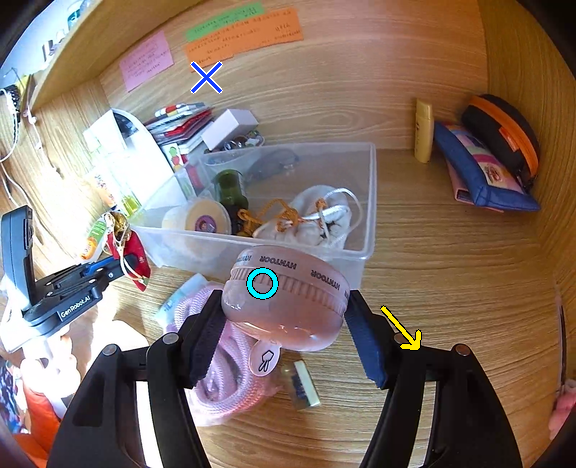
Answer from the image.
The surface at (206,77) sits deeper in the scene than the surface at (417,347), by 24 centimetres.
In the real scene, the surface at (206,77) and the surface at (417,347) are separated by 45 centimetres, point to point.
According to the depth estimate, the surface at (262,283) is 9 centimetres from the camera.
